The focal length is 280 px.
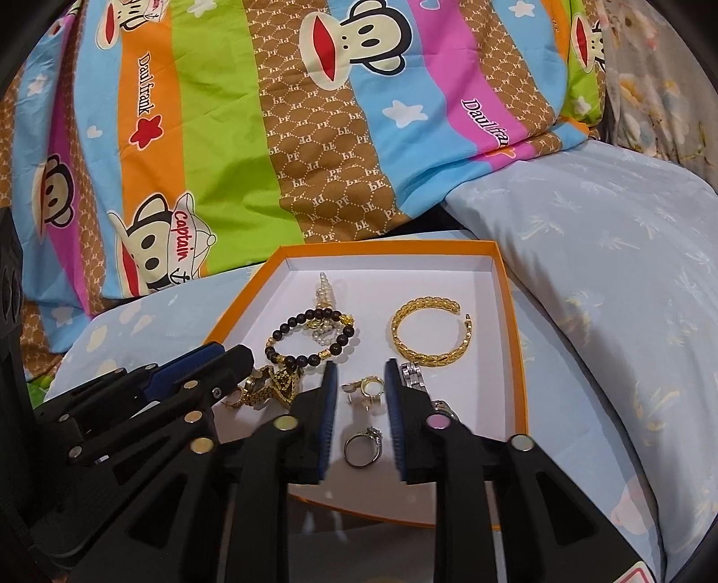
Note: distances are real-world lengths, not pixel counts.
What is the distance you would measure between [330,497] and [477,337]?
13.8 centimetres

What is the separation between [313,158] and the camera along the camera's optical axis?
0.342 metres

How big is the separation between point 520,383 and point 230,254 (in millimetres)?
380

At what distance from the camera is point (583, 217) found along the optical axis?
205 millimetres

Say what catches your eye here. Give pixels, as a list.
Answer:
- small gold hoop earring (364,387)
- dark bead bracelet (287,330)
- silver ring (364,444)
- braided gold bangle (431,359)

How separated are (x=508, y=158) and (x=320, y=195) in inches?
10.65

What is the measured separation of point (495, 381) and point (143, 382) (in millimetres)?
199

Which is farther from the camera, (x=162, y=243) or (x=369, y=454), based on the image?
(x=162, y=243)

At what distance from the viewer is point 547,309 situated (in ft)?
0.556

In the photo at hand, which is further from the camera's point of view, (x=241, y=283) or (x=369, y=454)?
(x=241, y=283)

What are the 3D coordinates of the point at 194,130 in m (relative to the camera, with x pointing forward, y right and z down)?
(0.326, -0.270, -0.279)

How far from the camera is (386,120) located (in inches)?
13.49

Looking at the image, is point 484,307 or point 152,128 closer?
point 484,307

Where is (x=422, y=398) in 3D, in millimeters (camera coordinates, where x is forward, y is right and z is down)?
(91, 22, 33)

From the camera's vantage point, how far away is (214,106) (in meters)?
0.322

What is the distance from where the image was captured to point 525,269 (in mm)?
187

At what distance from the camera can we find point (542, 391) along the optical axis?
0.137 metres

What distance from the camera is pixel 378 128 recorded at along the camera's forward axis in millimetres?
344
